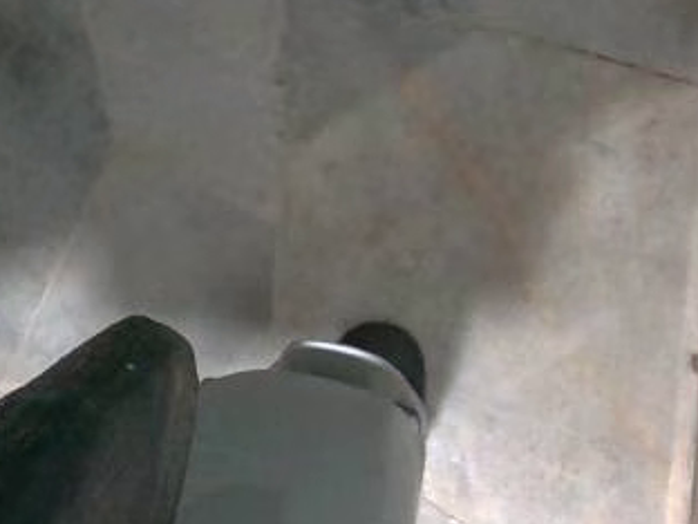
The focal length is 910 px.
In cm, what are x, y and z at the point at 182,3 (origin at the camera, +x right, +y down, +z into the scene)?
(-10.6, -16.6, 60.0)

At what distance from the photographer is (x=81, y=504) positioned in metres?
0.071

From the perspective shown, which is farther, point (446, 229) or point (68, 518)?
point (446, 229)

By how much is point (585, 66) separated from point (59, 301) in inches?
15.00

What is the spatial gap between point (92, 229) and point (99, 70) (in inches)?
4.05

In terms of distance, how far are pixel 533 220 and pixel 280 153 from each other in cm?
17.4

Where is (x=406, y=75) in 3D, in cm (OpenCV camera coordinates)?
(3.8, -12.2, 60.0)

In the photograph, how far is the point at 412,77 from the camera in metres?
0.600

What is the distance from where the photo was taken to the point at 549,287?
61.4 cm

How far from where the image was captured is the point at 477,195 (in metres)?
0.605

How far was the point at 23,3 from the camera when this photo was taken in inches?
23.81

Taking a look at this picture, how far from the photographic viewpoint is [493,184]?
0.604m

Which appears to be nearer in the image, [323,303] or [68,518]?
[68,518]

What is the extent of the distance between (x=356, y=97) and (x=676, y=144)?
215mm

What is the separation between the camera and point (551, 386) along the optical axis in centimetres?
61.9

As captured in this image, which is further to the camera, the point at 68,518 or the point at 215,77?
the point at 215,77

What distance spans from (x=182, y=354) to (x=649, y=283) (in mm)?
553

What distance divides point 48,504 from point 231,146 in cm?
54.9

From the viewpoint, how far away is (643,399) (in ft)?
2.012

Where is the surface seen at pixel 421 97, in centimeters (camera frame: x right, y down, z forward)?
(4.8, -10.8, 60.1)

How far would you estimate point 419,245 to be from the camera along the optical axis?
0.609 m
